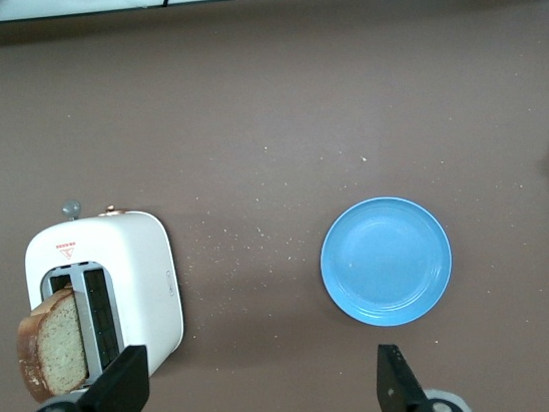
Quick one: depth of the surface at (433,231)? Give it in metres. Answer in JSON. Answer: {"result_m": 0.582}
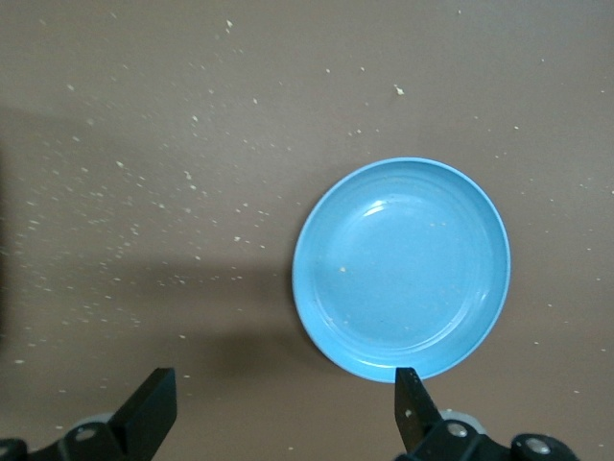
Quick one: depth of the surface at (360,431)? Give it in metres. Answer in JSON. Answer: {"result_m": 0.356}
